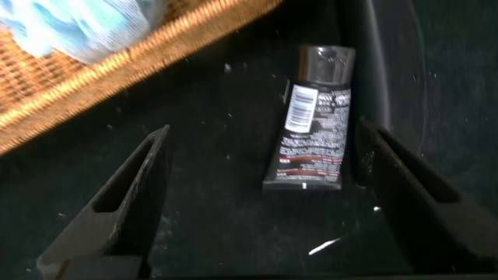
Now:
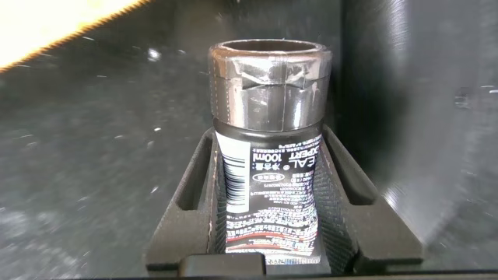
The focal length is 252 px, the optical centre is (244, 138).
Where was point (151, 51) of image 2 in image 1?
[226, 65]
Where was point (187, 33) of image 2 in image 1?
[248, 53]
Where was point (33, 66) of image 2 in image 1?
[150, 80]
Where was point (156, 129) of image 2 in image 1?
[229, 115]
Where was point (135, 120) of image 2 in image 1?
[216, 110]
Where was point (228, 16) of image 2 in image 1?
[273, 42]
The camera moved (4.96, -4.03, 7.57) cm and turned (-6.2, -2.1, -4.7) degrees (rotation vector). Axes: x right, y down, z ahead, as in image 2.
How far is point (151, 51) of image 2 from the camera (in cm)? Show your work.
Match in image 1: (226, 65)
Lens distortion: small
Corrected for the turn = (226, 65) rotated by (6.2, 2.1, 4.7) degrees = (242, 34)
Disparity in x = 242 - 151 = 91 px
Pixels from centre = 242 - 244 = -2 px
Depth = (focal length * move right - pixels from centre * move ahead) / disparity = (252 * 4.96 - (-2) * 7.57) / 91 = (1249.92 - (-15.14)) / 91 = 1265.06 / 91 = 13.9 cm
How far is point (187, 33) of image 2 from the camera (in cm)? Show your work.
Match in image 1: (248, 53)
Lens distortion: small
Corrected for the turn = (248, 53) rotated by (6.2, 2.1, 4.7) degrees = (266, 22)
Disparity in x = 266 - 187 = 79 px
Pixels from centre = 266 - 244 = 22 px
Depth = (focal length * move right - pixels from centre * move ahead) / disparity = (252 * 4.96 - 22 * 7.57) / 79 = (1249.92 - 166.54) / 79 = 1083.38 / 79 = 13.7 cm
